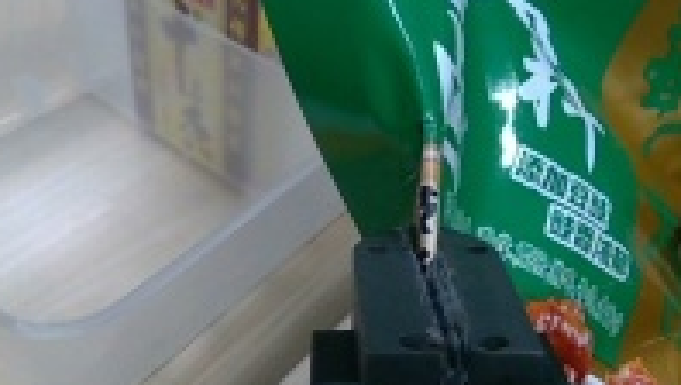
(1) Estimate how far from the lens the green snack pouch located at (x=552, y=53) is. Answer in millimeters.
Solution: The green snack pouch located at (x=552, y=53) sits about 148 mm away.
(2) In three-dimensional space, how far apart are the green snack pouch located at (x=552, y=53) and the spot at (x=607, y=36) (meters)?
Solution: Straight line: 0.014 m.
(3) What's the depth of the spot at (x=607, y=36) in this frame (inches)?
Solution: Roughly 6.0 in.
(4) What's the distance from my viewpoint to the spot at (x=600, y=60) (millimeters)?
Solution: That's 154 mm.
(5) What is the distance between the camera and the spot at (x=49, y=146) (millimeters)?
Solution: 292 mm from the camera.
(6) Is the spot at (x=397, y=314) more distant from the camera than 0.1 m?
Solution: No
